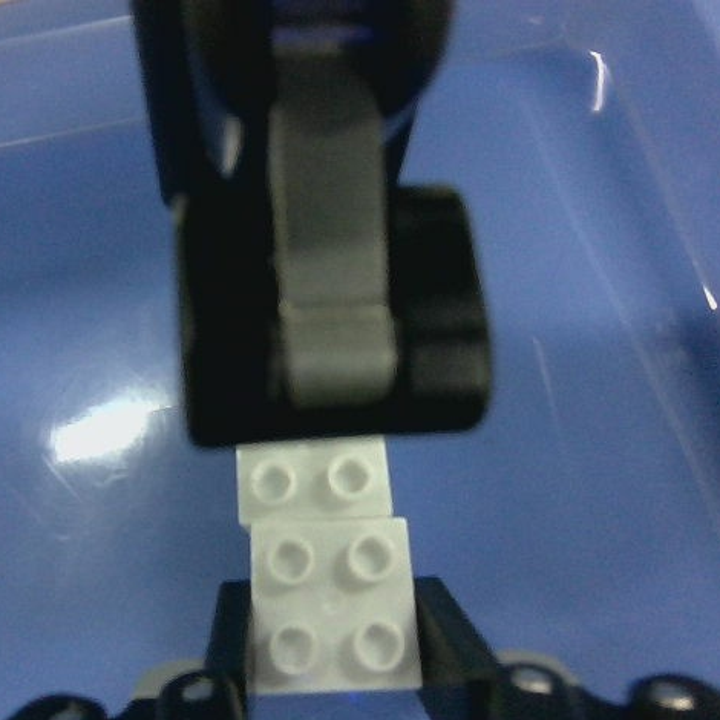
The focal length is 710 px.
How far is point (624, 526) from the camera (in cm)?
15.5
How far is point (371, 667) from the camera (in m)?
0.133
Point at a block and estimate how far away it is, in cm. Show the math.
Position in the image: (331, 581)
Edges: (332, 521), (337, 689)
Size in the image = √((337 − 332)² + (689 − 521)²) = 168 px
Real size ≈ 3.1 cm
Depth = focal length × real size ÷ size in the image = 710 × 3.1 ÷ 168 = 13.1 cm
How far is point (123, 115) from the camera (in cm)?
21.3
